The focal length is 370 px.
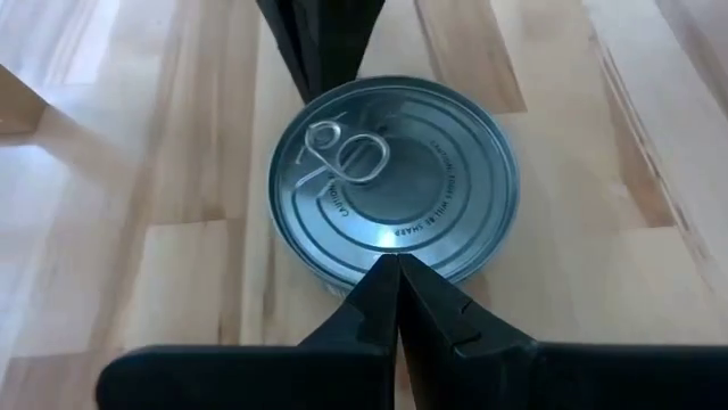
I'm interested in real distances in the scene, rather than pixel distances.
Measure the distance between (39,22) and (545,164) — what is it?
0.987 feet

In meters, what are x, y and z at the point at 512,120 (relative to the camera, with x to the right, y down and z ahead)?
(0.069, -0.042, 0.174)

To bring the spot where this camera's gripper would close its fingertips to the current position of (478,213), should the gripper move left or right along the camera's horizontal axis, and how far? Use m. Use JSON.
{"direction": "right", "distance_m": 0.027}

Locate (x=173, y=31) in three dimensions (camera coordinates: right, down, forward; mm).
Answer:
(-113, -104, 214)

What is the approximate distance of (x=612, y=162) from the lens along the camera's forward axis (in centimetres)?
16.2

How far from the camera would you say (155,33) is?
8.43 inches

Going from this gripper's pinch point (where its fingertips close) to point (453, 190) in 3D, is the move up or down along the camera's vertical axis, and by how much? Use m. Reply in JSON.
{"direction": "up", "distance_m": 0.025}

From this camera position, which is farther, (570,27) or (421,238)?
(570,27)

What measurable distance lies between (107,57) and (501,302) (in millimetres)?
242

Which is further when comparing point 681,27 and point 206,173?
point 681,27

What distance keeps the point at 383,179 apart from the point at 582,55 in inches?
5.52

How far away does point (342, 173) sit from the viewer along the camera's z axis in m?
0.129

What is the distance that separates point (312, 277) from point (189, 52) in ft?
0.494

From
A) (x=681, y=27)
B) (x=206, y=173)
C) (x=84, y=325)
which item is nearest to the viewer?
(x=84, y=325)

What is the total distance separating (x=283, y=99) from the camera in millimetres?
187

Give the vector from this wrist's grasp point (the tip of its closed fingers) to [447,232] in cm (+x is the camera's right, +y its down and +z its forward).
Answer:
(1.7, -1.1, 1.2)

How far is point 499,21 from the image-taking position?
20.4 cm

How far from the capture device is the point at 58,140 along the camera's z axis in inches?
7.21

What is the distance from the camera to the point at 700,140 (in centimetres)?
16.4

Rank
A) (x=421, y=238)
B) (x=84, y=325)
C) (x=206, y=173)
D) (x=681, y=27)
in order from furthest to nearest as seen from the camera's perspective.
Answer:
(x=681, y=27) → (x=206, y=173) → (x=84, y=325) → (x=421, y=238)

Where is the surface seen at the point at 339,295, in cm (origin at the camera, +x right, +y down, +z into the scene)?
(-1.0, 3.4, 14.2)

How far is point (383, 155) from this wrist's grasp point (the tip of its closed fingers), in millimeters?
43

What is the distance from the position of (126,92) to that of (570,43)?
0.238 meters

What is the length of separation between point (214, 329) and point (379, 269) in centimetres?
8.3

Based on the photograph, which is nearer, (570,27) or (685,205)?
(685,205)

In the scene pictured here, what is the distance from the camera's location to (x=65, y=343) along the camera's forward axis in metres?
0.140

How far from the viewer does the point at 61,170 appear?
17.5cm
